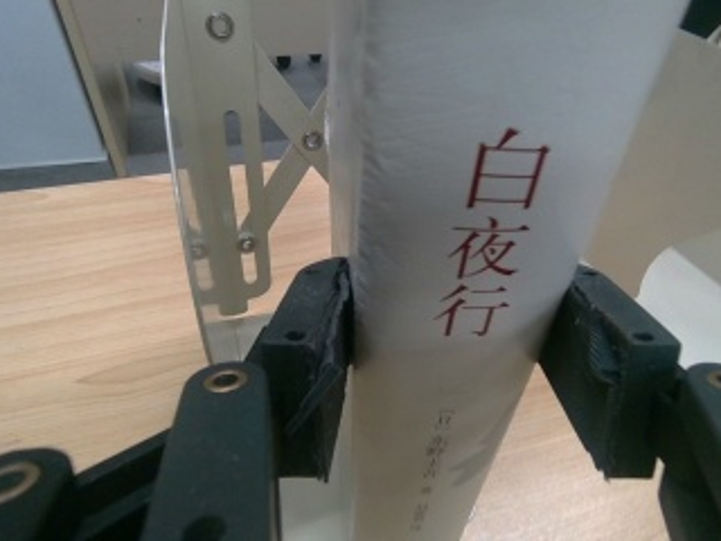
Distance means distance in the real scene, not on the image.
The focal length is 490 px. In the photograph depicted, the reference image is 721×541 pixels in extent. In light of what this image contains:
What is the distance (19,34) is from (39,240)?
1.14 m

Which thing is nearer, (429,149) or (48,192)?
(429,149)

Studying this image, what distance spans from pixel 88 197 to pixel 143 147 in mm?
1335

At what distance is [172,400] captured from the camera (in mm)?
236

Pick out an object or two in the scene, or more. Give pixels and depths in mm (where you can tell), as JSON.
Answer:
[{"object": "white expanding metal bookend", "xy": [226, 170]}, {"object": "wooden desk", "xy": [52, 294], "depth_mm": 282}, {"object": "upright white book", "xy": [501, 226], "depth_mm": 70}]

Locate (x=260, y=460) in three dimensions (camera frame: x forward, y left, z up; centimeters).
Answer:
(5.4, 1.1, -2.1)

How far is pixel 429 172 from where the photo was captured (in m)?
0.07

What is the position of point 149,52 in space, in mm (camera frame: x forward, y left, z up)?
(1257, 524, 545)

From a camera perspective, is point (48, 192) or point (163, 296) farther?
point (48, 192)

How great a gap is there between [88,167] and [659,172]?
4.888 feet

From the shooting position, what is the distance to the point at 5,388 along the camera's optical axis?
0.24 metres

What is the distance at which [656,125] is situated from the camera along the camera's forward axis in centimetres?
22.7

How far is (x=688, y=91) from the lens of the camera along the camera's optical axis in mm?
208

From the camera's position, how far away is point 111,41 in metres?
1.22

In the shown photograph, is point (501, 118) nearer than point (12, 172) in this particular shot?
Yes

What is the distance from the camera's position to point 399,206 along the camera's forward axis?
0.07m

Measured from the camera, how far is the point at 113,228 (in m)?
0.33

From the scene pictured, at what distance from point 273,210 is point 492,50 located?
19.3cm
